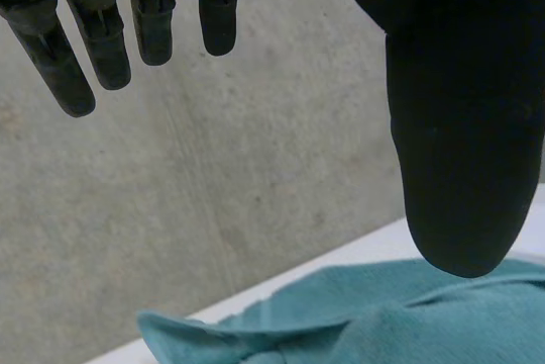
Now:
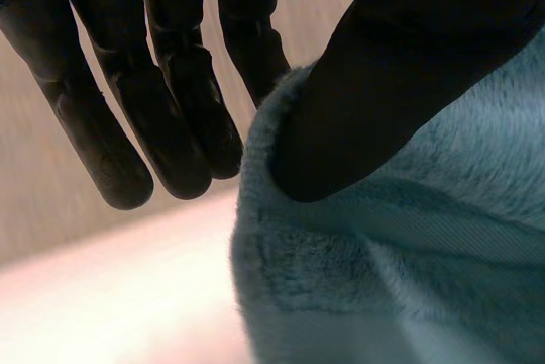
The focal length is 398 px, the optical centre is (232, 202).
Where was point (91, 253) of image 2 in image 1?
out of view
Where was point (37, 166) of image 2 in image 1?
[17, 304]
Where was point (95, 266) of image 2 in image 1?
out of view
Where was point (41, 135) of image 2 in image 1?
[21, 274]
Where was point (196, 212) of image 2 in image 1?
hidden
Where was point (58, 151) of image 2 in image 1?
[38, 287]
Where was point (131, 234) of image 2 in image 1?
out of view
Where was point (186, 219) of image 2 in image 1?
hidden
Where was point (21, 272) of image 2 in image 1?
out of view
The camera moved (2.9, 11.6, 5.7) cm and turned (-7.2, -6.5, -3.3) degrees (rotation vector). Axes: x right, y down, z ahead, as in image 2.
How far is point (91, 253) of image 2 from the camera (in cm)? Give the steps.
Match in image 1: out of view, so can't triangulate
Depth ≈ 56.2 cm
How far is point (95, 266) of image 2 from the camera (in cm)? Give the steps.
Match in image 1: out of view, so can't triangulate
Depth ≈ 50.6 cm
